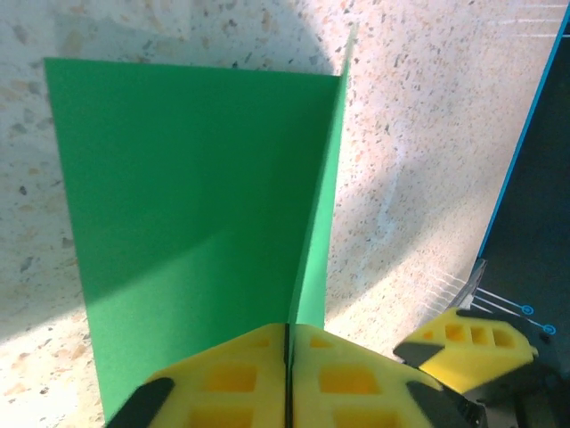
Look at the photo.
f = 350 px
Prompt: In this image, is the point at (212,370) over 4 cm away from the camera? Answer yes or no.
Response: Yes

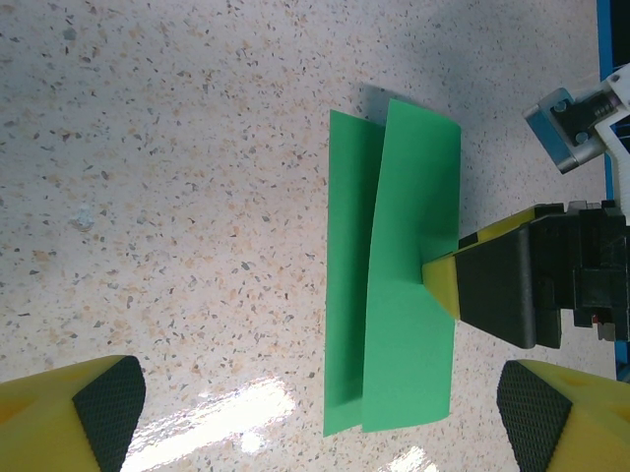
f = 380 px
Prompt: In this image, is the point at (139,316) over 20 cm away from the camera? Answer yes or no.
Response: No

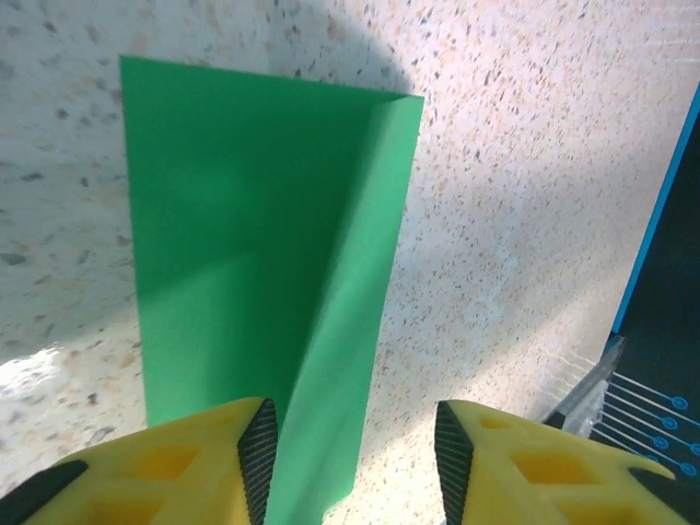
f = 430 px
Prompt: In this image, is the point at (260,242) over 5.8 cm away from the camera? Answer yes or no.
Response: Yes

